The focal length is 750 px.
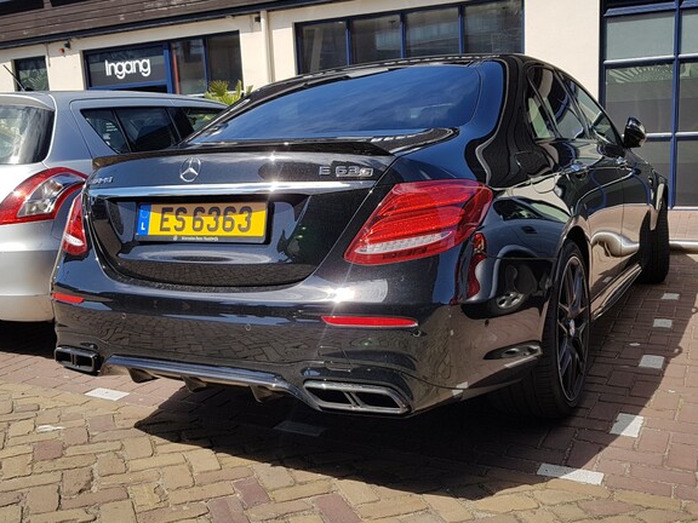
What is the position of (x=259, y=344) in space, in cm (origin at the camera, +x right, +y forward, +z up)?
(-30, 252, -28)

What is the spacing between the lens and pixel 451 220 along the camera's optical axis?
243 centimetres

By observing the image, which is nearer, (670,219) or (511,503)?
(511,503)

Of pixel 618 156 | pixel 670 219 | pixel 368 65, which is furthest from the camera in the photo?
pixel 670 219

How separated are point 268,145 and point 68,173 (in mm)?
2034

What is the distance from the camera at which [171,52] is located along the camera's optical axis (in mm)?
12966

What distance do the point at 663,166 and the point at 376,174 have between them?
8291mm

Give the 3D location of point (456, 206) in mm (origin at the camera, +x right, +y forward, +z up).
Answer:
(353, 2461, 182)

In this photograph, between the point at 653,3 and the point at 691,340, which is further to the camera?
the point at 653,3

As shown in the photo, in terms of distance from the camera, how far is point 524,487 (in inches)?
105

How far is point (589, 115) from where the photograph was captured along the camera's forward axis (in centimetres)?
451

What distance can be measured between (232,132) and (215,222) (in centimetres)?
85

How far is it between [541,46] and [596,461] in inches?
315

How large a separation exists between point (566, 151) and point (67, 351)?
7.86 ft

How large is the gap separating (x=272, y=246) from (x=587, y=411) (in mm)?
1687

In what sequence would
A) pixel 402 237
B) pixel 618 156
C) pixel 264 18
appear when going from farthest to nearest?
1. pixel 264 18
2. pixel 618 156
3. pixel 402 237

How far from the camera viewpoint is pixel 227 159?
2661mm

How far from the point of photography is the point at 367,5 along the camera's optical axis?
428 inches

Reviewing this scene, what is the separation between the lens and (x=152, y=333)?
8.92 ft

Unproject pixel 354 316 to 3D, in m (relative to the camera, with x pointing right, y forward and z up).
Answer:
(0.02, 2.38, -0.18)

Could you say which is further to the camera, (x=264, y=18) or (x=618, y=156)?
(x=264, y=18)

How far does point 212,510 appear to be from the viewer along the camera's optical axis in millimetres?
2598

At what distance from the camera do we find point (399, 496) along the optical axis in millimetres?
2643
